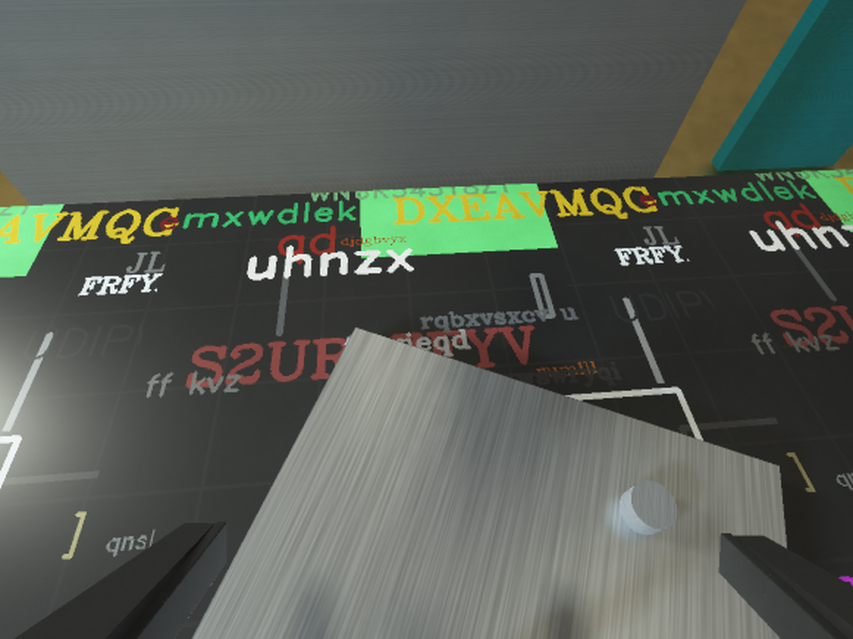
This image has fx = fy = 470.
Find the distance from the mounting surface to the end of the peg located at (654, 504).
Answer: 0.4 inches
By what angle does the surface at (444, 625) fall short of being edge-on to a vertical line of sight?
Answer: 90 degrees
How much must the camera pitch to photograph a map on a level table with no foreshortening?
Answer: 33 degrees
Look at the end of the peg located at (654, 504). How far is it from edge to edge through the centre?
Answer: 0.6 inches
